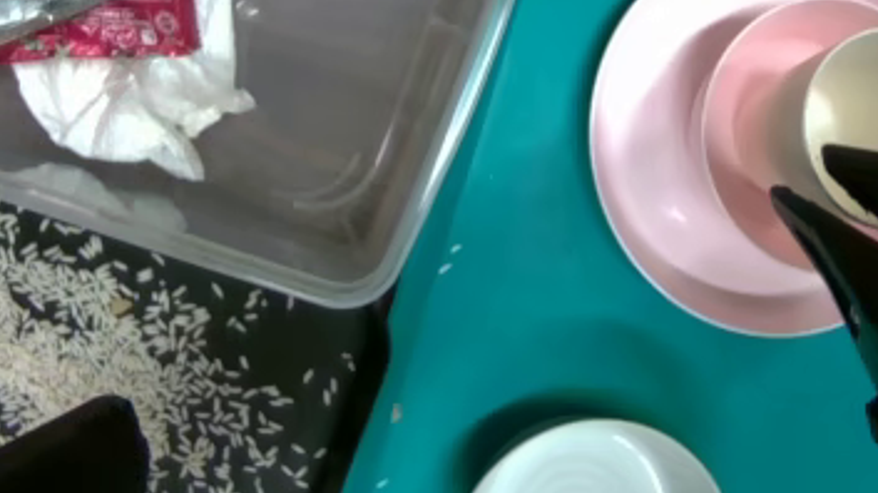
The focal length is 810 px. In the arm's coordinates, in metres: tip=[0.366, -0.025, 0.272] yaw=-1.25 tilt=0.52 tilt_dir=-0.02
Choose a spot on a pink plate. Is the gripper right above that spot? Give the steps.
Pink plate: at (712, 270)
Where the gripper would land: (419, 248)
Gap right in the image ≈ 0.136 m
Gap up in the image ≈ -0.009 m
Image right, in the arm's axes = (cos(yaw), sin(yaw)) = (cos(-1.25), sin(-1.25)) = (0.315, -0.949)
Image up, in the arm's axes = (-sin(yaw), cos(yaw)) = (0.949, 0.315)
Move = gap right × image right + gap up × image up = 0.136 × (0.315, -0.949) + (-0.009) × (0.949, 0.315) = (0.034, -0.132) m
Goal = tip + move = (0.366, -0.025) + (0.034, -0.132) = (0.400, -0.157) m
Distance to move = √(0.034² + (-0.132)²) = 0.136 m
Lined up (within 0.02 m)? 0.136 ≥ 0.02, so no
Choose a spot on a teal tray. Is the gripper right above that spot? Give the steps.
Teal tray: at (540, 339)
Where the gripper would land: (419, 248)
Gap right in the image ≈ 0.057 m
Gap up in the image ≈ -0.042 m
Image right, in the arm's axes = (cos(yaw), sin(yaw)) = (cos(-1.25), sin(-1.25)) = (0.315, -0.949)
Image up, in the arm's axes = (-sin(yaw), cos(yaw)) = (0.949, 0.315)
Move = gap right × image right + gap up × image up = 0.057 × (0.315, -0.949) + (-0.042) × (0.949, 0.315) = (-0.022, -0.067) m
Goal = tip + move = (0.366, -0.025) + (-0.022, -0.067) = (0.344, -0.092) m
Distance to move = √((-0.022)² + (-0.067)²) = 0.071 m
Lined up (within 0.02 m)? 0.071 ≥ 0.02, so no
